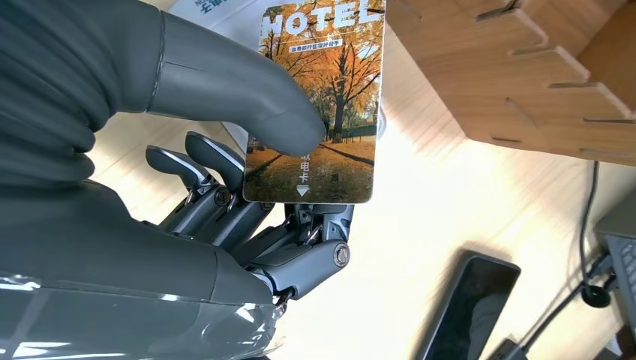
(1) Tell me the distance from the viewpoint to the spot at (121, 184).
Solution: 0.255 m
